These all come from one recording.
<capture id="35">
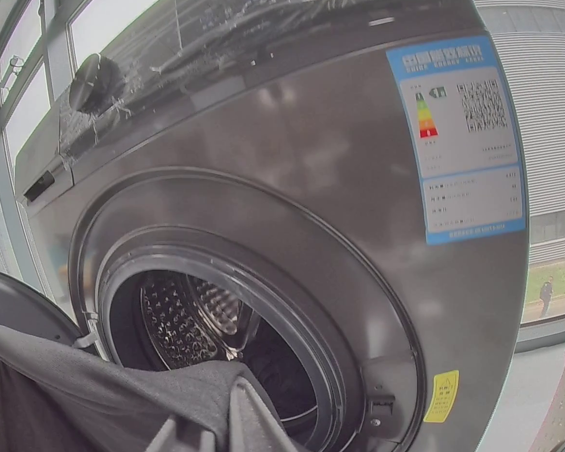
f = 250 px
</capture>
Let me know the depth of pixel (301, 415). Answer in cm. 29.4
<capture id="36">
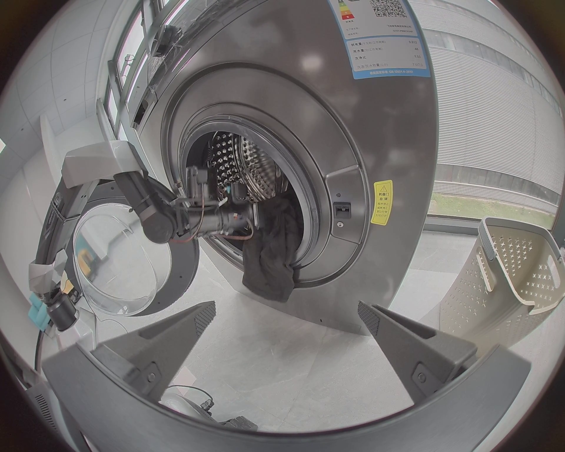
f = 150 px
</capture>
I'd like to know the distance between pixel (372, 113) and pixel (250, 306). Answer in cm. 70.9
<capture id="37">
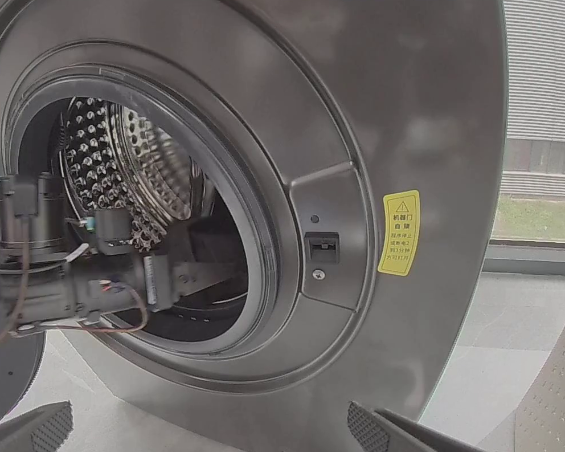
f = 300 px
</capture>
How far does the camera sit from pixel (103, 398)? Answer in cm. 56.5
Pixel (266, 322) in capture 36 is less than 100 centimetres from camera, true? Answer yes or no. Yes
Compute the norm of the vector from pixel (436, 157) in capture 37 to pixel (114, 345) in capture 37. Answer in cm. 46.1
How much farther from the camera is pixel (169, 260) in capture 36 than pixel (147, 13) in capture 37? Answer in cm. 22.0
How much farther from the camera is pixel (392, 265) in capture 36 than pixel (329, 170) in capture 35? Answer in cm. 3.3
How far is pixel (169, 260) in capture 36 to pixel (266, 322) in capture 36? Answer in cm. 41.4
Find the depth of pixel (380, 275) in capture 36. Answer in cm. 20.7
